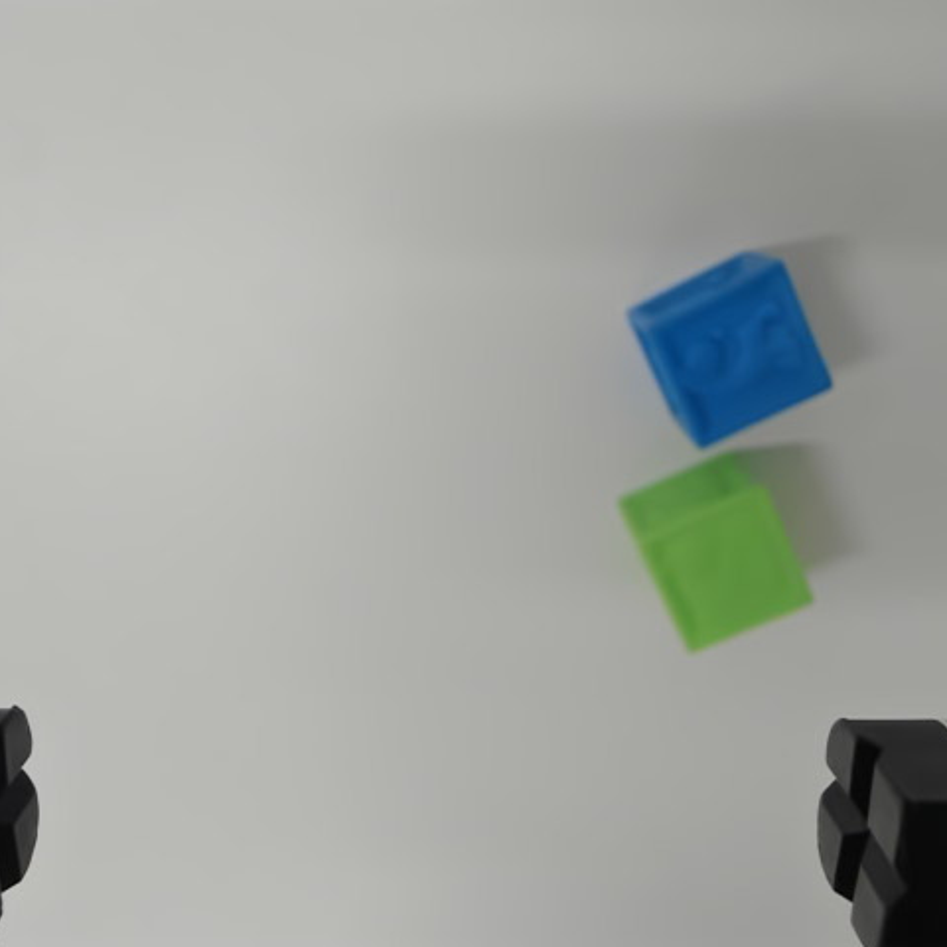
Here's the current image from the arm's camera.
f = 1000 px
Operator: Before I pick it up, is the blue cube wider than 10 cm? True or false?
Robot: False
Operator: What's the distance from my viewpoint to the blue cube?
Robot: Close to 37.8 cm.
